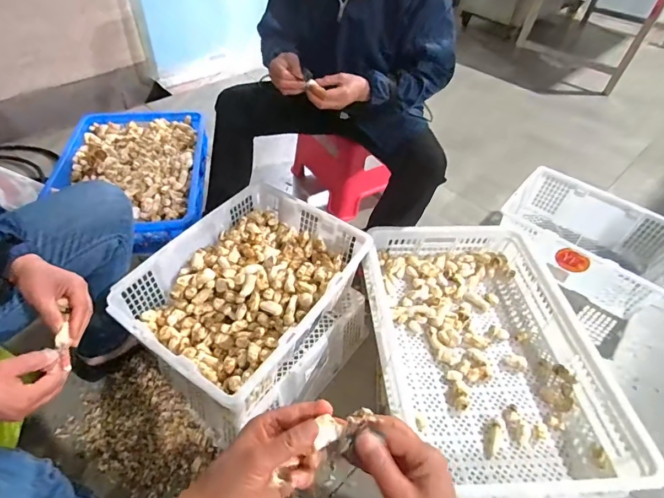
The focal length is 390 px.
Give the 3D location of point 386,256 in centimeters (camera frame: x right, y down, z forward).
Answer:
(14.1, 2.1, 104.3)

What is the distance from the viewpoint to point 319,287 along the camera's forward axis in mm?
858

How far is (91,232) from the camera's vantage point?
67.6cm

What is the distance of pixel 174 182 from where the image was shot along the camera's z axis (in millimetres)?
1092

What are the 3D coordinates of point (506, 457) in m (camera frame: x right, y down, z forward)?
(0.323, 0.391, 0.753)

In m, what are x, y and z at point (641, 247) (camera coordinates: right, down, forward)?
(1.073, -0.006, 1.437)

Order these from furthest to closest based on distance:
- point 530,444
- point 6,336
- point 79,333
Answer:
point 530,444
point 6,336
point 79,333

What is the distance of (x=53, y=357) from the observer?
505mm

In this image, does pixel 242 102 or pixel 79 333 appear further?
pixel 242 102

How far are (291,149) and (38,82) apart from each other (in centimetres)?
133.1

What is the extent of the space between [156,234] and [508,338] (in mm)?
907

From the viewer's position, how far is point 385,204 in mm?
1070

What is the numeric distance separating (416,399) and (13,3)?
2.199 m

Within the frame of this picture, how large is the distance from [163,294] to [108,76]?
5.690 ft

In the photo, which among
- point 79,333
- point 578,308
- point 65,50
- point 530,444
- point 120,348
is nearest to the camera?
point 79,333

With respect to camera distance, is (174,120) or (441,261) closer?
(441,261)

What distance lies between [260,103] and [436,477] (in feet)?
3.280

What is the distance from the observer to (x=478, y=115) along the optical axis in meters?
2.239

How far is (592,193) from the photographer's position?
1.442 m

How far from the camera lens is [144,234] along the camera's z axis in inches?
38.49

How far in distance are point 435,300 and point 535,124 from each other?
1618 millimetres

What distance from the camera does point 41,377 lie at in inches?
18.95

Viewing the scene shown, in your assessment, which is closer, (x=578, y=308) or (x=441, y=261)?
(x=441, y=261)
